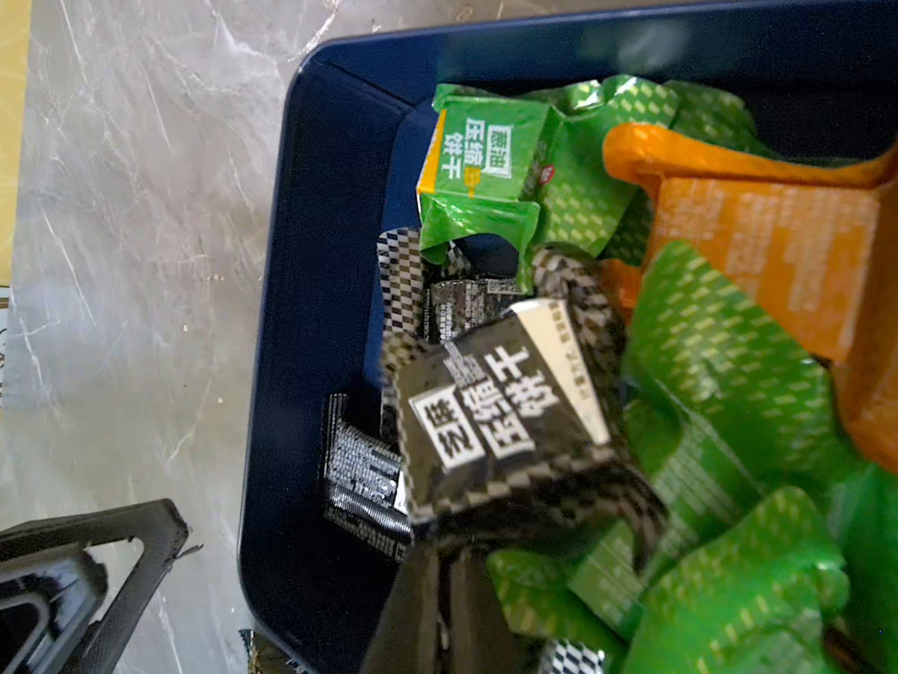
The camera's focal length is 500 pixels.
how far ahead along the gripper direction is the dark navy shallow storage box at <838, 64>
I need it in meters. 0.058 meters.
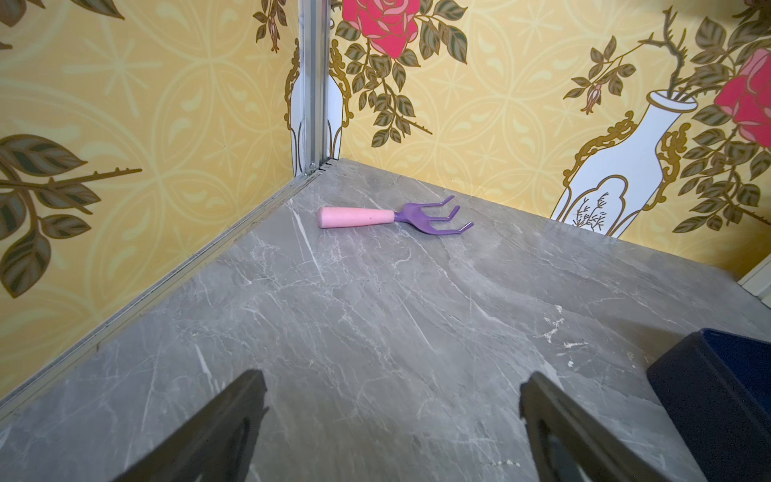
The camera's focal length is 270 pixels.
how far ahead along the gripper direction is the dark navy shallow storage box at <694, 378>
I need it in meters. 0.080 meters.
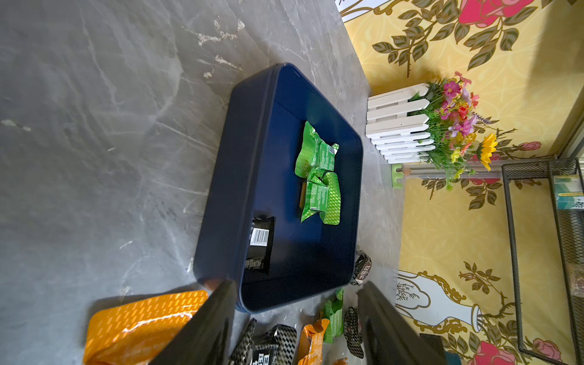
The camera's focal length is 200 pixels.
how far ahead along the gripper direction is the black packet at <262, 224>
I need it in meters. 0.098 meters.
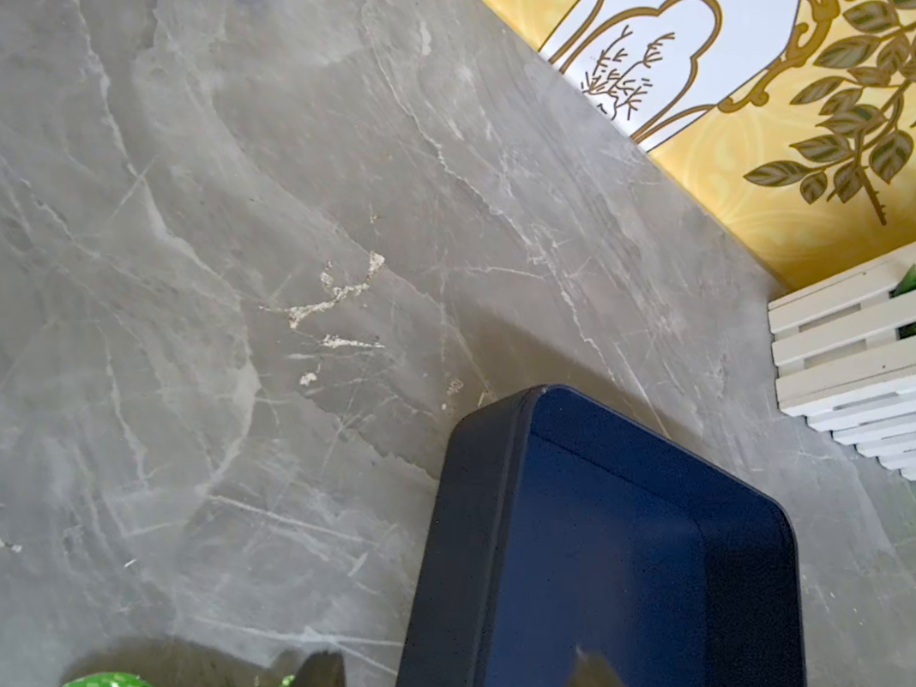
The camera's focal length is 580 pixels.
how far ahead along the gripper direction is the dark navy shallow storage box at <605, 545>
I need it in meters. 0.171 meters.
